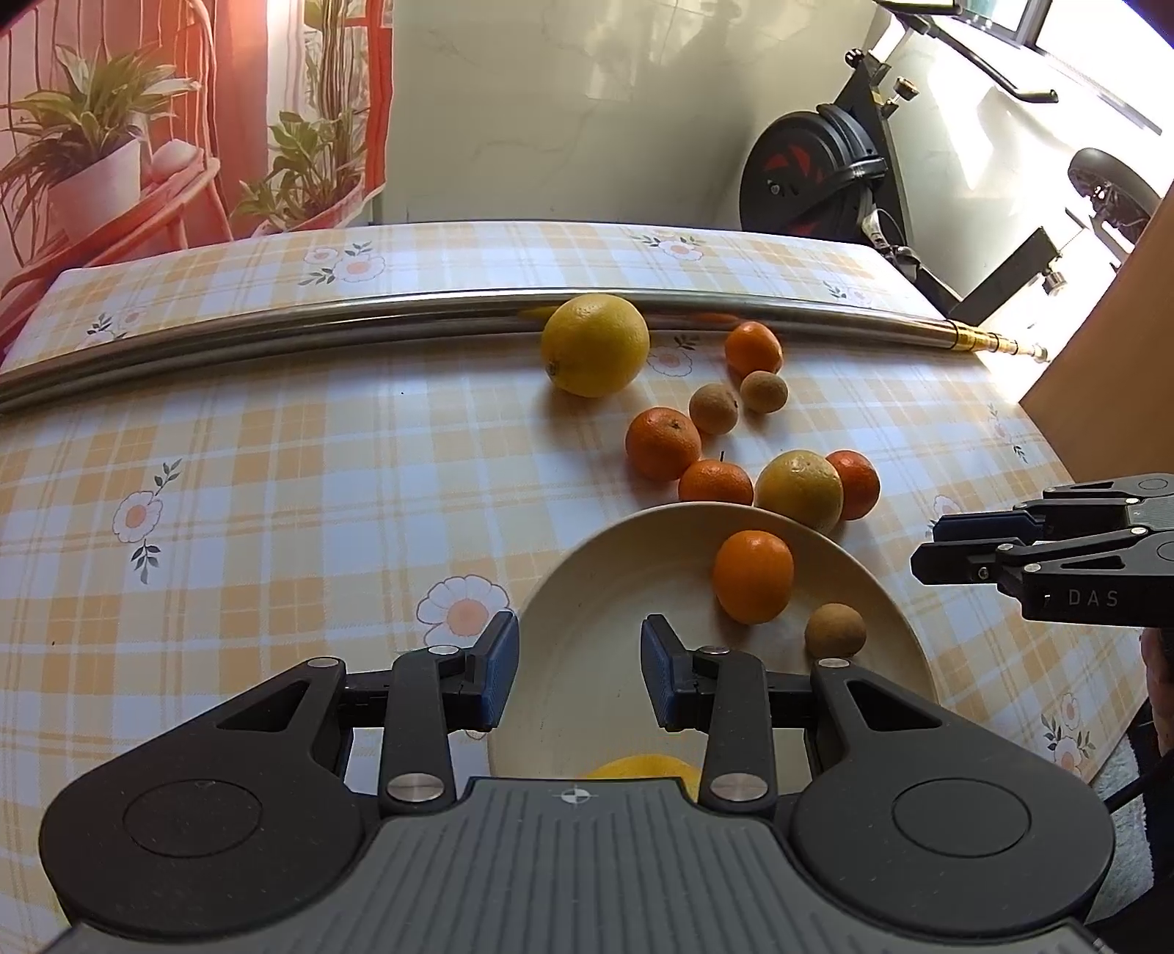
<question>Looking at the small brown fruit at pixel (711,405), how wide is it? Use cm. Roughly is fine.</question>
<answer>3</answer>
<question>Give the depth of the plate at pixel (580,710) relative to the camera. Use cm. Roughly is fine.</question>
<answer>20</answer>
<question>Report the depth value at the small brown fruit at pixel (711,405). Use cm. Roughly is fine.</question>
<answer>29</answer>
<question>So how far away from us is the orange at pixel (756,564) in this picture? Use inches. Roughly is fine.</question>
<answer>9</answer>
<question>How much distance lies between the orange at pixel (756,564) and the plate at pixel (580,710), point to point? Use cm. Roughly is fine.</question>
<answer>9</answer>
